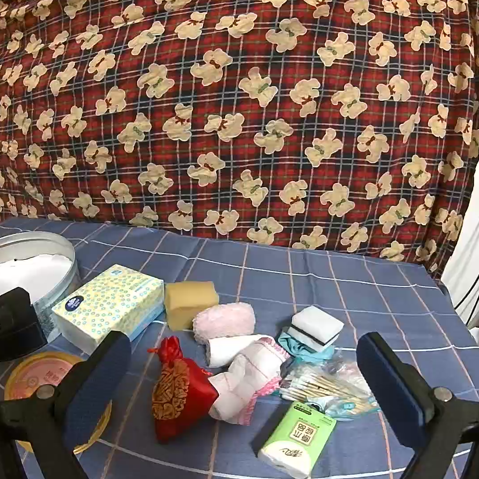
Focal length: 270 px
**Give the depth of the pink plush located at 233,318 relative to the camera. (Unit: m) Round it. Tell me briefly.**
The camera is separated from the pink plush located at 233,318 by 0.30 m.

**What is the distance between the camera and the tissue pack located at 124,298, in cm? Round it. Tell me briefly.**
Measured from the camera, the tissue pack located at 124,298 is 31 cm away.

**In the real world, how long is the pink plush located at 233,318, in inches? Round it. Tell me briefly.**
The maximum extent of the pink plush located at 233,318 is roughly 3 in.

